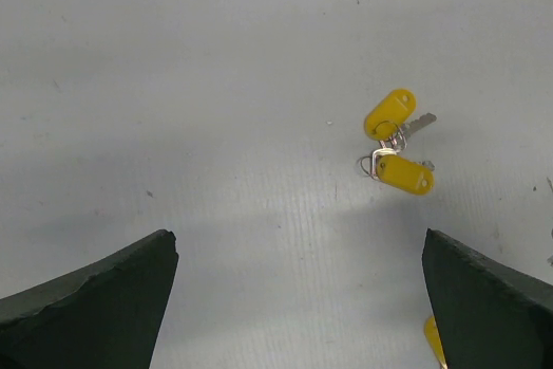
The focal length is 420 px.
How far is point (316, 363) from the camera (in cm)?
29.5
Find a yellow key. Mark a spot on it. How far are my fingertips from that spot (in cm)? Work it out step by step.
Where the fingertips would meet: at (300, 237), depth ~ 14.9 cm
Yellow key: at (395, 109), depth ~ 31.4 cm
Forward = object depth - fingertip depth = 31.4 - 14.9 = 16.5 cm
Right of the fingertips ~ 7.2 cm
Down from the fingertips ~ -7.7 cm
Total distance = sqrt(forward**2 + right**2 + down**2) = sqrt(16.5**2 + 7.2**2 + (-7.7)**2) = 19.6 cm
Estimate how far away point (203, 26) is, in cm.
28.7
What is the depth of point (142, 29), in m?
0.278
